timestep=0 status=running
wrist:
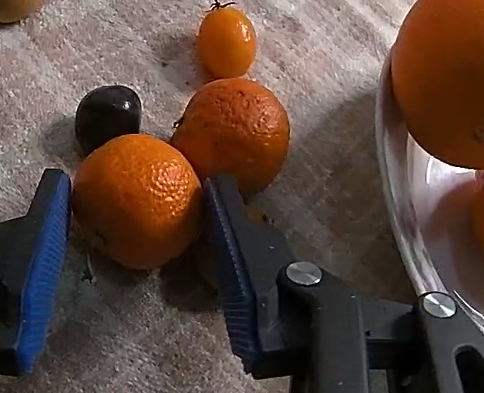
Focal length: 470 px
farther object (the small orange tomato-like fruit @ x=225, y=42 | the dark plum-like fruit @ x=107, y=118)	the small orange tomato-like fruit
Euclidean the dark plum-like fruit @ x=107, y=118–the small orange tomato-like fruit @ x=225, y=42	5.9 cm
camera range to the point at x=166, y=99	17.2 cm
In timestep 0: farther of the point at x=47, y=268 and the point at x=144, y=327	the point at x=144, y=327
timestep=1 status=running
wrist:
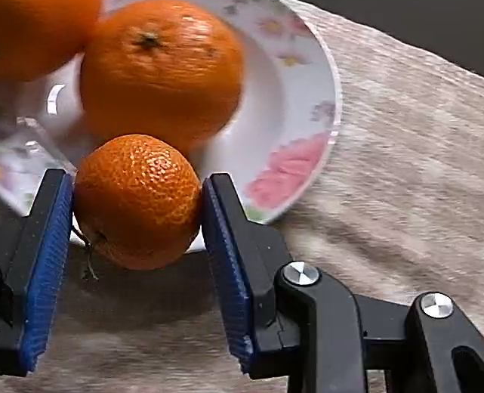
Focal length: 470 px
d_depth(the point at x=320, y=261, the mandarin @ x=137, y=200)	8.8 cm
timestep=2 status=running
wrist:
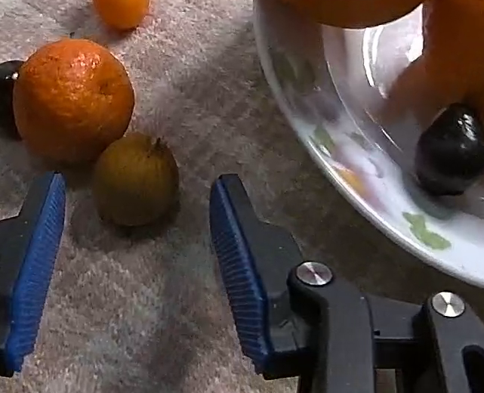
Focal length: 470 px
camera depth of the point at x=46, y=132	12.7 cm
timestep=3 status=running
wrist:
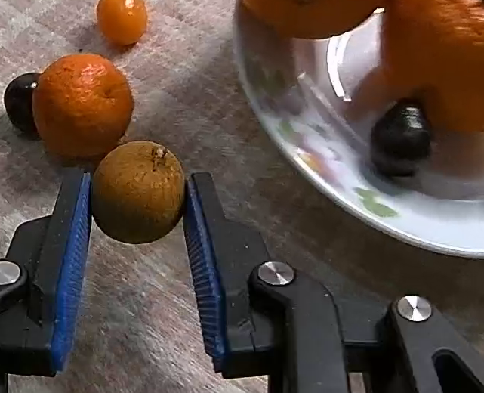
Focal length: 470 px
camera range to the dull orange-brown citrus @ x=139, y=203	11.2 cm
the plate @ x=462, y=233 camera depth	13.5 cm
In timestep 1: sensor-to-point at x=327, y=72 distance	22.1 cm
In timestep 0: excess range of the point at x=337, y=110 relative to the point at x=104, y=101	5.8 cm
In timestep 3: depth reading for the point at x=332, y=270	16.1 cm
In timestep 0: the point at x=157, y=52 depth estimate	17.9 cm
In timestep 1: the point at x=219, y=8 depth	25.1 cm
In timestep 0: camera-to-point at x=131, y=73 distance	17.0 cm
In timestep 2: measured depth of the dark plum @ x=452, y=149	12.0 cm
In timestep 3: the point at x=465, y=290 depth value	15.5 cm
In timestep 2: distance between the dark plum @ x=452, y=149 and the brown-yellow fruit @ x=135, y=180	8.9 cm
